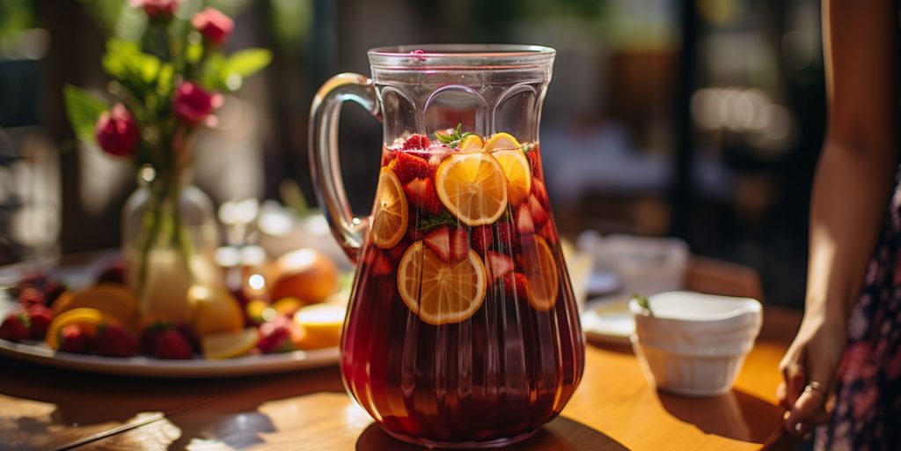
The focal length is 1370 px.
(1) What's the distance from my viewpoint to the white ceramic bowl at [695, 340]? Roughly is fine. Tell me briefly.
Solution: The white ceramic bowl at [695, 340] is at a depth of 41 inches.
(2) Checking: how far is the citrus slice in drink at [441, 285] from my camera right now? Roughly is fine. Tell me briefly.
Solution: Looking through the camera, the citrus slice in drink at [441, 285] is about 36 inches away.
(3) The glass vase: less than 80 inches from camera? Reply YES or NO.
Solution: YES.
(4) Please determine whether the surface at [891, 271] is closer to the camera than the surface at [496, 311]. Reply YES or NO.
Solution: NO.
